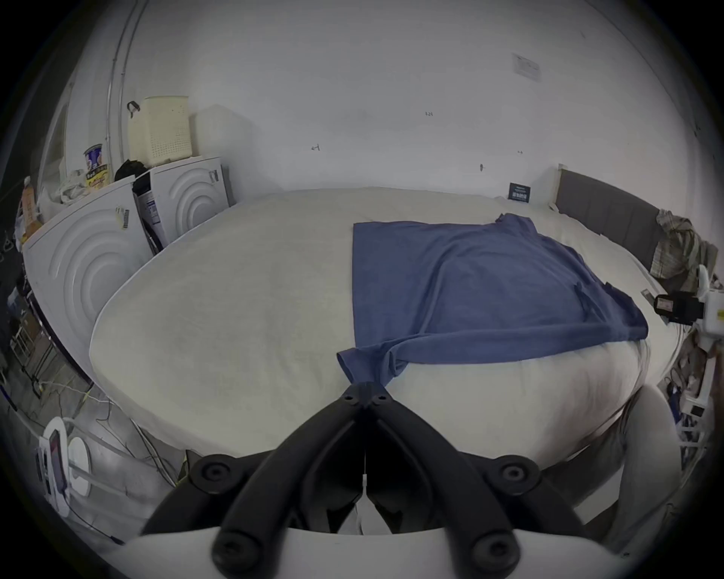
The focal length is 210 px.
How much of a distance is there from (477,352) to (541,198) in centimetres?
154.4

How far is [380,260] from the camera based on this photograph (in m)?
0.403

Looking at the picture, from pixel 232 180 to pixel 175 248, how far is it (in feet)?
3.018

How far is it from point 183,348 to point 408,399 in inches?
12.28

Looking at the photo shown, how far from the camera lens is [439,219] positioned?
0.606 metres

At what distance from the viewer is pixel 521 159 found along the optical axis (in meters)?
0.940

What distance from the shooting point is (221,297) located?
32.8 cm

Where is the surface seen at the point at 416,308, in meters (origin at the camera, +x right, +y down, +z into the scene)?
(0.077, 0.027, 0.297)

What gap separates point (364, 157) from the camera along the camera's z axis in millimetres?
1076

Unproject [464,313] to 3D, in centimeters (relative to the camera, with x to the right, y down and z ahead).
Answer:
(14.7, 3.4, 28.6)

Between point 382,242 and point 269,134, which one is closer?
point 382,242

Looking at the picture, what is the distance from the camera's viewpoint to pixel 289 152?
3.519 feet

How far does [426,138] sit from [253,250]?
1.101 meters

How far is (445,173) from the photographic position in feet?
3.542

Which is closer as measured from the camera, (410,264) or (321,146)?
(410,264)

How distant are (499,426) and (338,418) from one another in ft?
0.616

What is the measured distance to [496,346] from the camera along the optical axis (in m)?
0.221

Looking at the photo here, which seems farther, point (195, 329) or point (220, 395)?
point (195, 329)

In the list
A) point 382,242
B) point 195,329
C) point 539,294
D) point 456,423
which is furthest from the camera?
point 382,242

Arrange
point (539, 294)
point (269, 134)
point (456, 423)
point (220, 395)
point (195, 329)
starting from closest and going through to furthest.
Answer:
point (456, 423)
point (220, 395)
point (195, 329)
point (539, 294)
point (269, 134)

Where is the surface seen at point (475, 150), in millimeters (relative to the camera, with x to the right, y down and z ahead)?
(664, -820, 972)

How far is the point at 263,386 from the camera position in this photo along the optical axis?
20.5 centimetres

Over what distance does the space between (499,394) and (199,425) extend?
32.6cm
